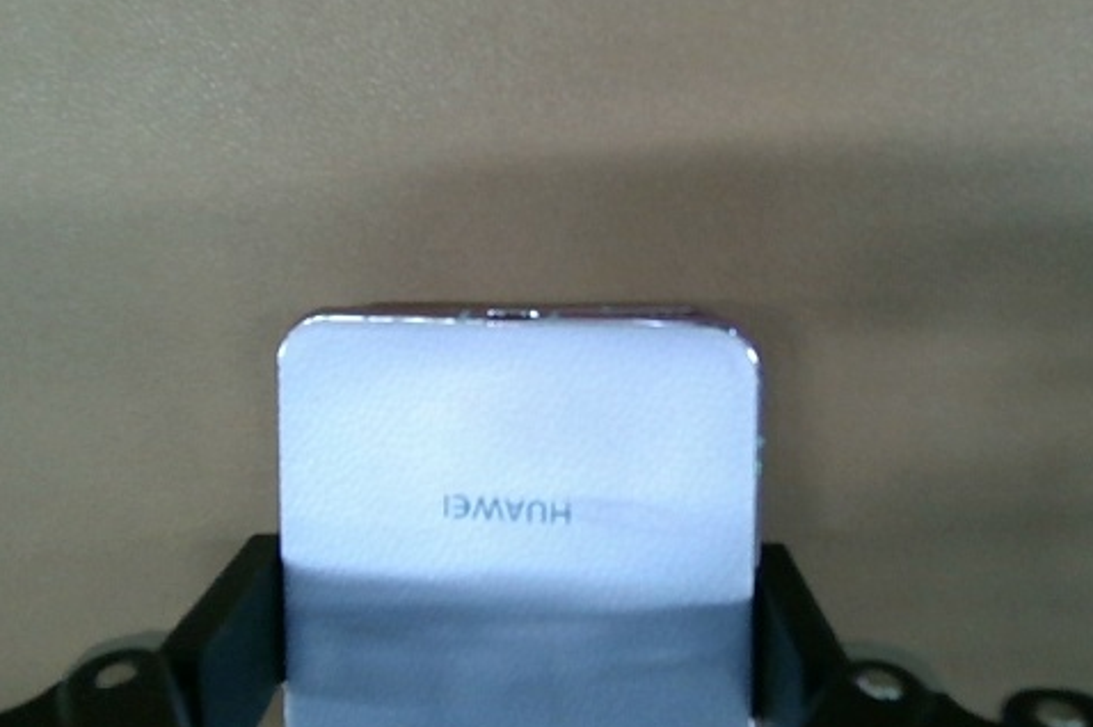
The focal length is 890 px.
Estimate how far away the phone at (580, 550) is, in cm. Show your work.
True size ~ 7.2 cm
Opposite edges: (282, 550), (755, 550)
Apparent size = 755 - 282 = 473 px
Depth = focal length * true size / apparent size = 890 * 7.2 / 473 = 13.5 cm
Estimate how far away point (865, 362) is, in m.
0.151
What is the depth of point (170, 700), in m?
0.105
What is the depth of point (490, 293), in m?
0.151
